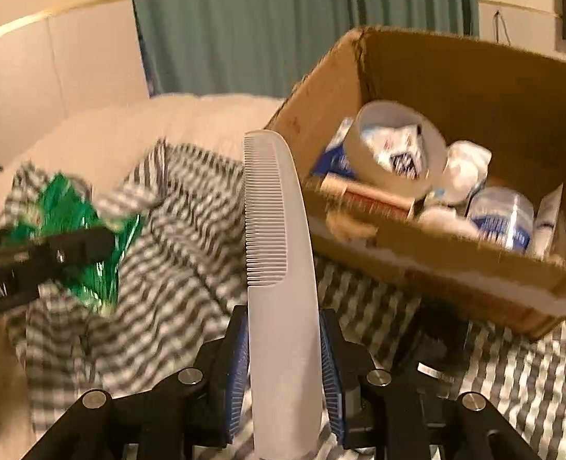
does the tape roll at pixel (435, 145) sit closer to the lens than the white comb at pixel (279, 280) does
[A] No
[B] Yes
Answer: [A] No
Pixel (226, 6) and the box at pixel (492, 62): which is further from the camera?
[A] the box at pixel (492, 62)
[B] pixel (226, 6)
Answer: [B] pixel (226, 6)
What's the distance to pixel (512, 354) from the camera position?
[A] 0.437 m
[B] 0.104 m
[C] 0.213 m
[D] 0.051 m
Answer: [C] 0.213 m
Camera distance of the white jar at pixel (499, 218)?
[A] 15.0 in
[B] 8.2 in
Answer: [B] 8.2 in
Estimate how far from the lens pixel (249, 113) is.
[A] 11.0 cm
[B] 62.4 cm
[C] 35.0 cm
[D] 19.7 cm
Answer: [B] 62.4 cm
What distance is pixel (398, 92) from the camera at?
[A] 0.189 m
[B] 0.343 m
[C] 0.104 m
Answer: [B] 0.343 m
